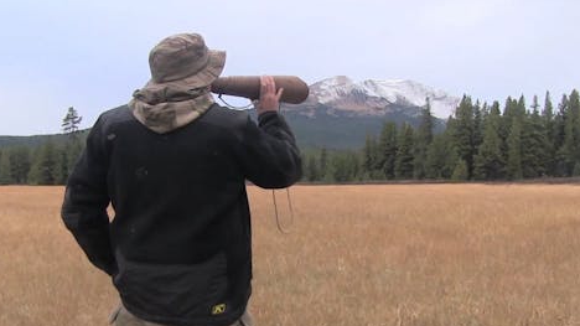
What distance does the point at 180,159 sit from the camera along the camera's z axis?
8.82 ft

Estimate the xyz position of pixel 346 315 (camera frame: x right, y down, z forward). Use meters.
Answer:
(0.59, 1.59, 6.55)

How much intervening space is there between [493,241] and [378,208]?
1121 cm

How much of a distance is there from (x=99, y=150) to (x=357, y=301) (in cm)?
516

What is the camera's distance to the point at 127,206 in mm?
2853

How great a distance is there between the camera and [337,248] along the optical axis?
1231 cm

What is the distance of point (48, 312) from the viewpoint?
274 inches

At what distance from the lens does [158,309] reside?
9.09 ft

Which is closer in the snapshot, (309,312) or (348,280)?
(309,312)

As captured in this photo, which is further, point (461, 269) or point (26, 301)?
point (461, 269)

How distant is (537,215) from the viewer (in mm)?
18952

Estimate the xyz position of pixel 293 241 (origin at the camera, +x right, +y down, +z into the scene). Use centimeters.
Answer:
(7, 168, 1364)

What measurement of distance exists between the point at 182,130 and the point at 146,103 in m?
0.19

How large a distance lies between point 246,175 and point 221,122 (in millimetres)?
282

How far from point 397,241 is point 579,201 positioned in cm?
1730

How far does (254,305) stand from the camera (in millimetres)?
7191

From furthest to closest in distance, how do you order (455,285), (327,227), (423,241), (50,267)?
1. (327,227)
2. (423,241)
3. (50,267)
4. (455,285)

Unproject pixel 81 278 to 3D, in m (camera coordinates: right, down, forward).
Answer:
(-3.03, 1.67, 9.23)

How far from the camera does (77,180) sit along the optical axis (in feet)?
9.68

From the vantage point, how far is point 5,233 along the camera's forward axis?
15.8 meters

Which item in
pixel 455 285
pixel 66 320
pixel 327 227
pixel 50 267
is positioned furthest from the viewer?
pixel 327 227

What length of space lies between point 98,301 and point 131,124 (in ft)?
17.7

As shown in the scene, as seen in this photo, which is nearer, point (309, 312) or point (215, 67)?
point (215, 67)
